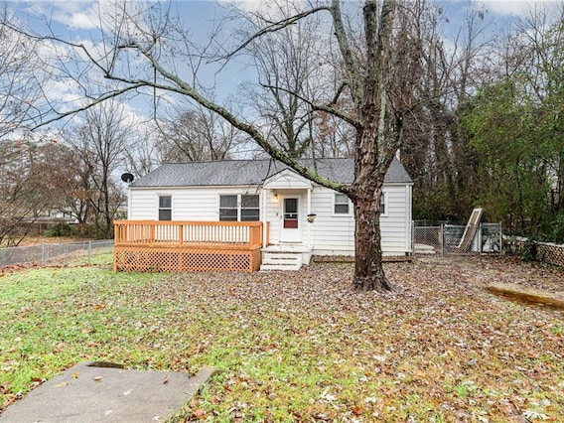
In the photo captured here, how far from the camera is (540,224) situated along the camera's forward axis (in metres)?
11.9

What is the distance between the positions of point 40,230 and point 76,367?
2484 cm

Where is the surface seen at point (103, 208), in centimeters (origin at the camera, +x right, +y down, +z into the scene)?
(-1385, -27, 2497)

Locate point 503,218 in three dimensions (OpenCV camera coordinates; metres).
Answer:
(8.94, 0.30, 13.59)

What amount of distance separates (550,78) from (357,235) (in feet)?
29.5

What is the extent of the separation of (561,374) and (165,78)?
313 inches

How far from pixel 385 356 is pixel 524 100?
1081 cm

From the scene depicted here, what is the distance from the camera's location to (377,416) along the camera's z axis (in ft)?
9.35

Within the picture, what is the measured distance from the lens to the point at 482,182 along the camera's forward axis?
14824 mm

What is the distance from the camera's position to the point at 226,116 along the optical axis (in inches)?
258

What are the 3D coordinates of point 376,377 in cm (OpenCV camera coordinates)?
(100, 175, 350)

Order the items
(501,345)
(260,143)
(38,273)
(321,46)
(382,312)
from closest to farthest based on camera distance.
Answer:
(501,345) → (382,312) → (260,143) → (38,273) → (321,46)

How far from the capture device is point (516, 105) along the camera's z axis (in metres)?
10.9

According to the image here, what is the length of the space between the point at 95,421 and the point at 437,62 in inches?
804

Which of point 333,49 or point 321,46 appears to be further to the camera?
point 321,46

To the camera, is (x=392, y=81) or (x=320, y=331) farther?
(x=392, y=81)

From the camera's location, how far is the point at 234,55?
7.42m

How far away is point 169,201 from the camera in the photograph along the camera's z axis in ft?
44.4

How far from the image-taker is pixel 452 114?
17.4m

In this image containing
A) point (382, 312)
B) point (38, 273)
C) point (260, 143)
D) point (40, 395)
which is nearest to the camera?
point (40, 395)

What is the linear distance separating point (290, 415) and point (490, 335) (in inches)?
136

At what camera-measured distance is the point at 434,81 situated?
689 inches
